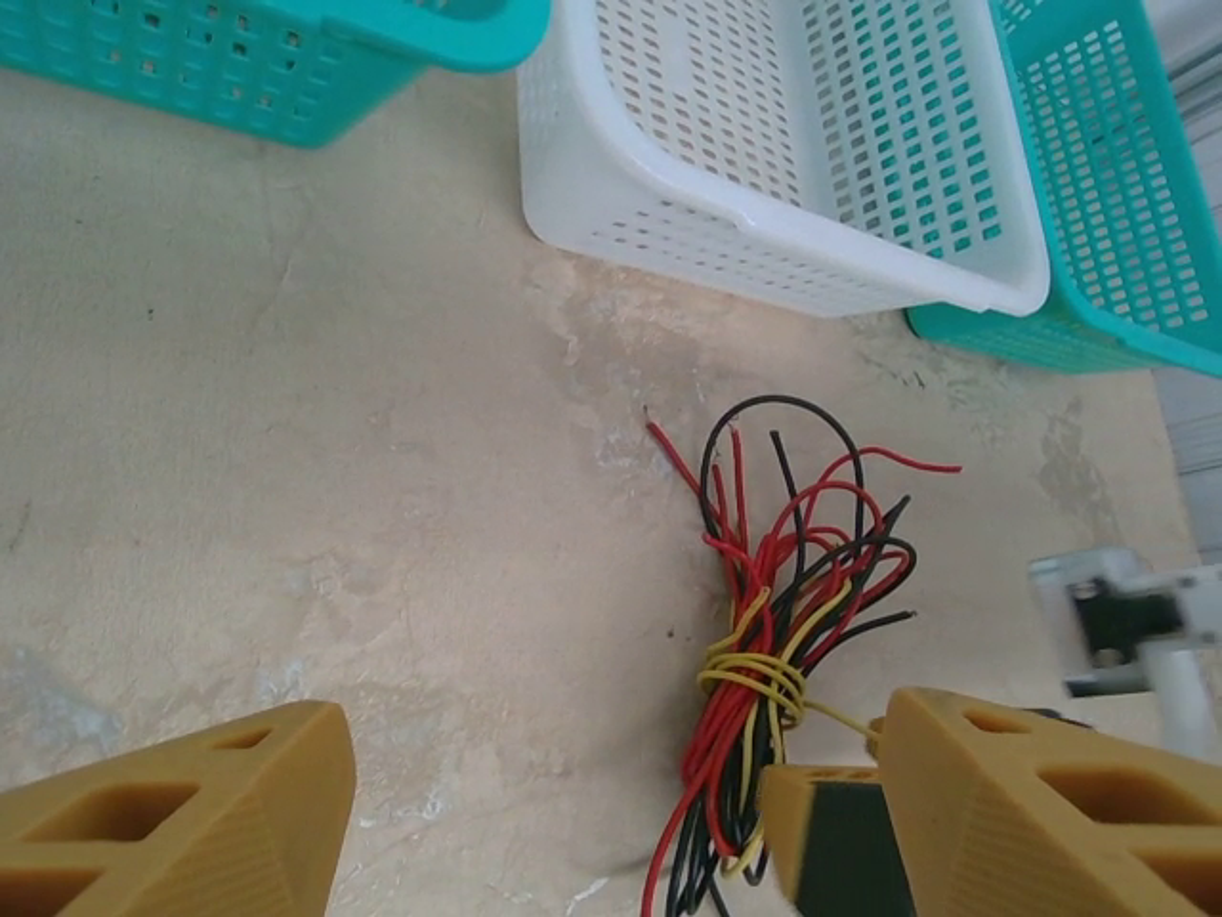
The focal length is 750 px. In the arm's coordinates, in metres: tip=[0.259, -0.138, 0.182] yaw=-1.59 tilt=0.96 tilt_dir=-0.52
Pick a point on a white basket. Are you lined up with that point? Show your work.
White basket: pixel (802, 172)
Going straight down, the gripper lands at: (299, 722)
Offset right in the picture: about 0.234 m
Offset up in the picture: about 0.303 m
Picture right, in the arm's axes = (cos(yaw), sin(yaw)) = (cos(-1.59), sin(-1.59)) = (-0.019, -1.000)
Picture up, in the arm's axes = (-sin(yaw), cos(yaw)) = (1.000, -0.019)
Move = offset right * picture right + offset up * picture up = 0.234 * (-0.019, -1.000) + 0.303 * (1.000, -0.019) = (0.299, -0.240) m
New position = tip + move = (0.259, -0.138) + (0.299, -0.240) = (0.558, -0.378) m
Distance to move = sqrt(0.299^2 + (-0.240)^2) = 0.383 m
Lined up (within 0.02 m)? 0.383 >= 0.02, so no
